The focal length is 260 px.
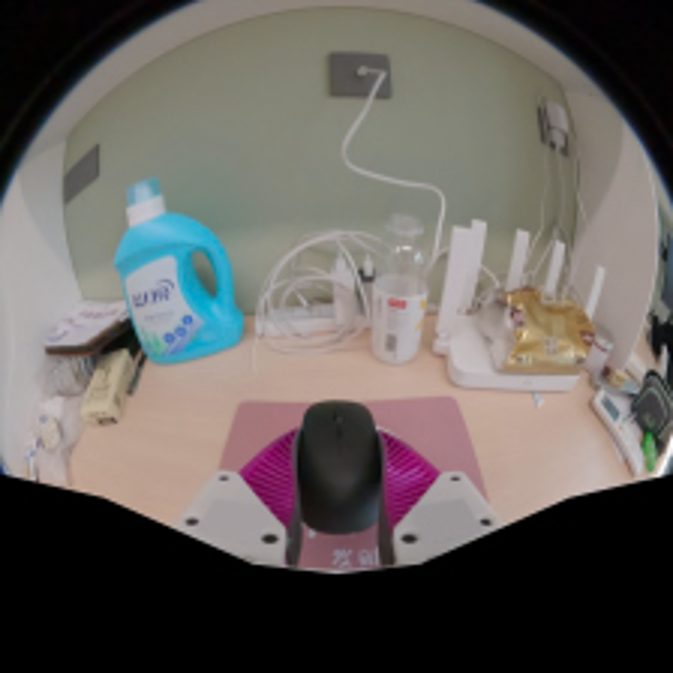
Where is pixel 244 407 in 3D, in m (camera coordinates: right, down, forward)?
(-0.109, 0.085, 0.292)

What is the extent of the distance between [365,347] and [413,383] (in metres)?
0.092

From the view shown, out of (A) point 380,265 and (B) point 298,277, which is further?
(B) point 298,277

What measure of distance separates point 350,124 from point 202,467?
468mm

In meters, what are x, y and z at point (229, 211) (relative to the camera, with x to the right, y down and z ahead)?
(-0.167, -0.193, 0.354)

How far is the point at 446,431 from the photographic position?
0.833 ft

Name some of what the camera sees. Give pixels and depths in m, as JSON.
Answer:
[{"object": "wooden desk", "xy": [211, 422], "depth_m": 0.273}]

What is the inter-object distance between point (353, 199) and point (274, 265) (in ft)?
0.533

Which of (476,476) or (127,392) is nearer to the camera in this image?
(476,476)

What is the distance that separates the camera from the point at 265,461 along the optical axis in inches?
4.34

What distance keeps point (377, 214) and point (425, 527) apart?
388mm

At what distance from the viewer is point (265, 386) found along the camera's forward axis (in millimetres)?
322

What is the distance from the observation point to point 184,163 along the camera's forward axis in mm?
295

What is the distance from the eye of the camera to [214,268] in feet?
1.086

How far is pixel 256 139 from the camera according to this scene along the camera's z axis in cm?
28.9

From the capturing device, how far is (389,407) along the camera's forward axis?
0.943 feet

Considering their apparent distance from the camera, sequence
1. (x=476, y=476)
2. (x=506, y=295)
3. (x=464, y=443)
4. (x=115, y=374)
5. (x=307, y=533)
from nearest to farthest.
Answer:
1. (x=307, y=533)
2. (x=476, y=476)
3. (x=464, y=443)
4. (x=506, y=295)
5. (x=115, y=374)

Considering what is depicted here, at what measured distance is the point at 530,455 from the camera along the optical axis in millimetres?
208
